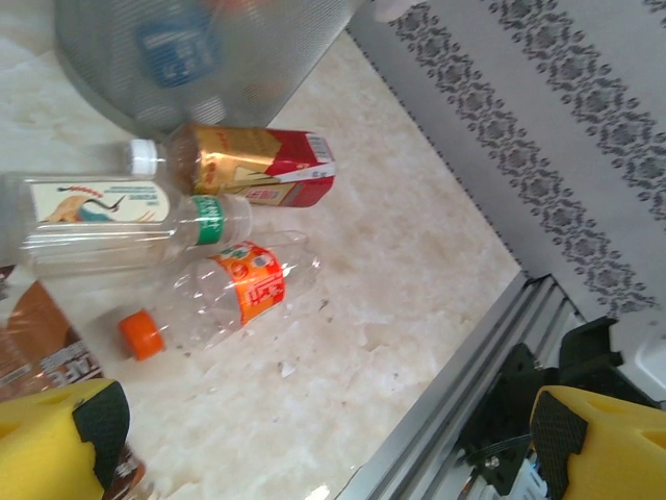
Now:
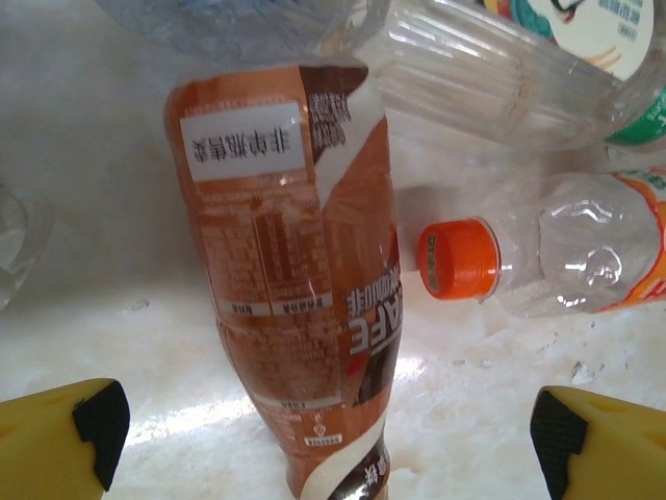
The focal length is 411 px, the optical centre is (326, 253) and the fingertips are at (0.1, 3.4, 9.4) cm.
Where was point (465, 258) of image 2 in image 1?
[137, 332]
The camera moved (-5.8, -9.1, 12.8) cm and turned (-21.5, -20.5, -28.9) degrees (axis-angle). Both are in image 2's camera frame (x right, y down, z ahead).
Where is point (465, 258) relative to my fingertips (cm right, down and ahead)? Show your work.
In image 1: (137, 332)
Lens distortion: small
Without the rotation = (137, 332) rotated by (21.5, 20.5, 28.9) degrees = (313, 120)
Parallax in x = 313 - 465 = -152 px
Pixels from centre = 313 - 326 = -13 px
Depth = (focal length * move right - pixels from centre * move ahead) / parallax = (411 * (-5.8) - (-13) * 12.8) / (-152) = (-2383.8 - (-166.4)) / (-152) = -2217.4 / (-152) = 14.6 cm
Right of the camera = (x - centre x) * depth / focal length = (465 - 326) * 14.6 / 411 = 4.9 cm
Down from the camera = (y - centre y) * depth / focal length = (258 - 253) * 14.6 / 411 = 0.2 cm
From the fingertips = (right, down, depth) - fingertips = (4.9, 0.2, 14.6) - (0.1, 3.4, 9.4) = (4.8, -3.2, 5.2) cm
Would the fingertips close on that exact spot? no
